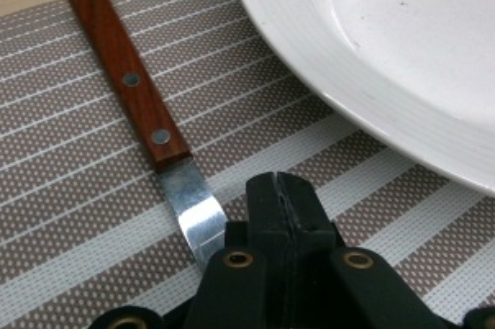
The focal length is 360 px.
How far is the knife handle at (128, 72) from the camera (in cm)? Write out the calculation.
True size ≈ 1.2 cm
Edge pixels: (112, 81), (141, 66)
Size in pixels = √((141 - 112)² + (81 - 66)²) = 33 px
Distance = focal length · true size / size in pixels = 360 · 1.2 / 33 = 13.1 cm
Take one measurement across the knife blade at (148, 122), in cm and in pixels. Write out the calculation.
True size ≈ 1.3 cm
Edge pixels: (135, 129), (169, 113)
Size in pixels = √((169 - 135)² + (129 - 113)²) = 38 px
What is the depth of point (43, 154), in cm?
11.9
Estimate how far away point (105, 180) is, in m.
0.116
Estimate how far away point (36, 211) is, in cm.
10.9
